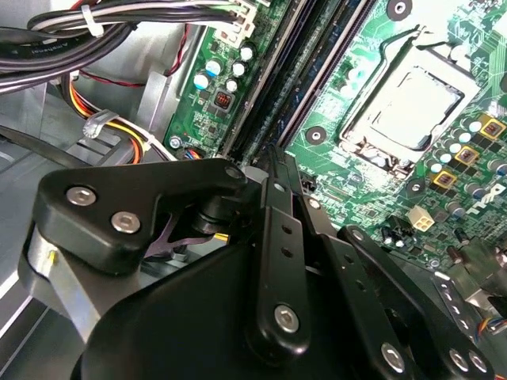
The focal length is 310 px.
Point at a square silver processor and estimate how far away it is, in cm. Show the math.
Pixel: (421, 89)
Edges: (370, 82), (449, 124)
Size in pixels = √((449 - 370)² + (124 - 82)²) = 89 px
Physical size ≈ 5.1 cm
Depth = focal length · physical size / size in pixels = 310 · 5.1 / 89 = 17.8 cm
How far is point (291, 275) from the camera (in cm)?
7.7
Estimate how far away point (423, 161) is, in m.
0.191
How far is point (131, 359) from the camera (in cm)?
5.0
